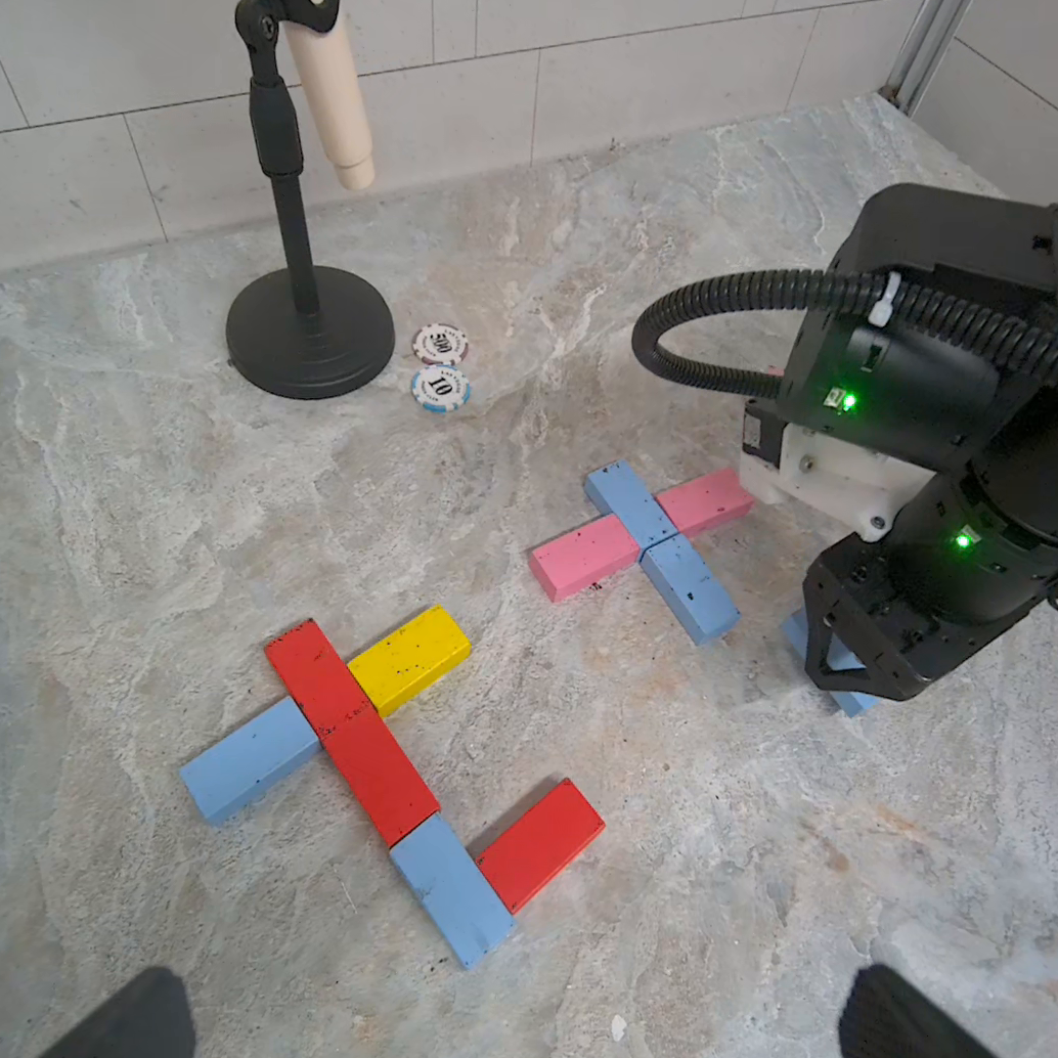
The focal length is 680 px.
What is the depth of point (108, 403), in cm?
44.6
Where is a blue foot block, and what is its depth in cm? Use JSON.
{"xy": [451, 893], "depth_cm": 31.1}
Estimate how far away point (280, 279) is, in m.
0.490
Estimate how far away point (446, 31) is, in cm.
53.5
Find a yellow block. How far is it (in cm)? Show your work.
Location: (410, 655)
Edge pixels: (364, 691), (460, 626)
Size in the image = √((460 - 364)² + (691 - 626)²) = 116 px
Physical size ≈ 6.0 cm
Depth = focal length · physical size / size in the image = 680 · 6.0 / 116 = 35.2 cm
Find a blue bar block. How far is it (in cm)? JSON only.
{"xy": [254, 756], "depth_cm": 32.9}
